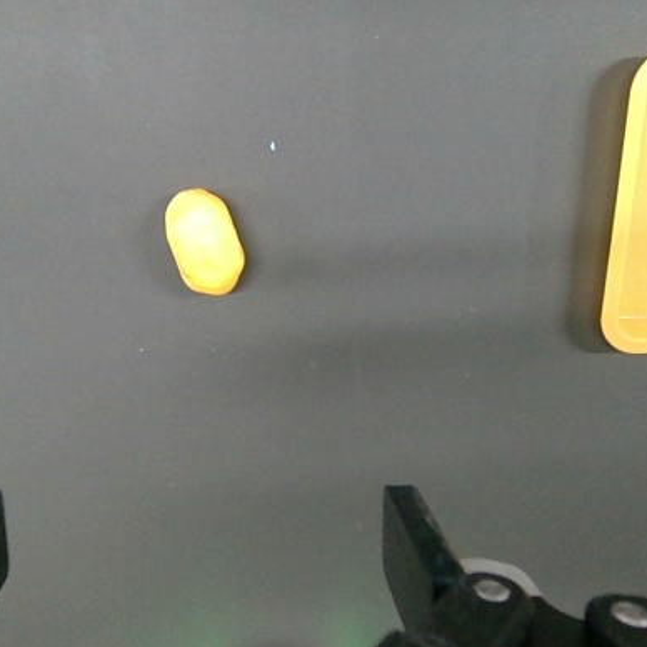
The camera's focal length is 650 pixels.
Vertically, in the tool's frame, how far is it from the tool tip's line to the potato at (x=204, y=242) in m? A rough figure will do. The end-effector-frame vertical offset from the gripper line to the potato at (x=204, y=242) comes out to 0.07 m up.
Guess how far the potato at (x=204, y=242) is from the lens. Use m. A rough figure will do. The camera sees the potato at (x=204, y=242) at a depth of 0.53 m.
